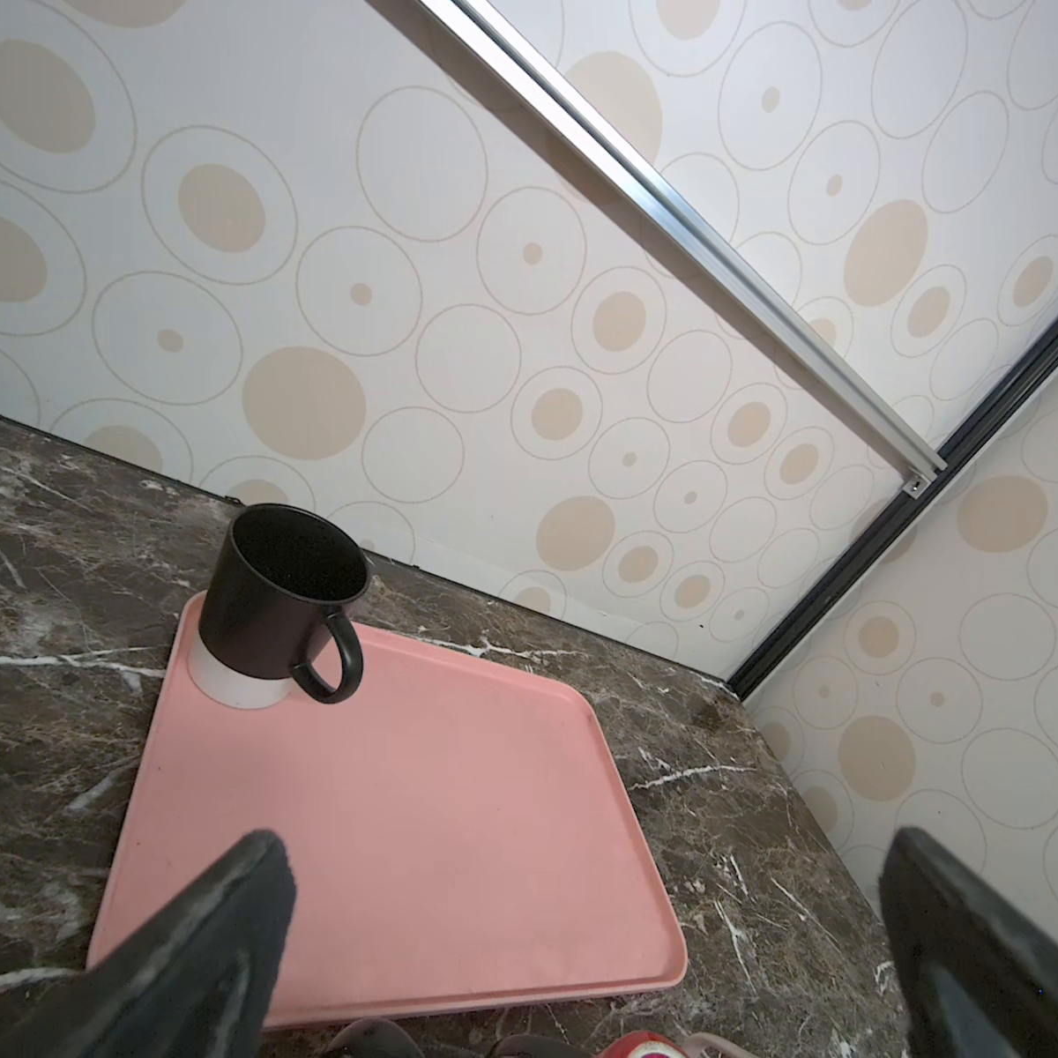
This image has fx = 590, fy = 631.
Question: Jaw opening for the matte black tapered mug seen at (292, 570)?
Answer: 8.2 cm wide.

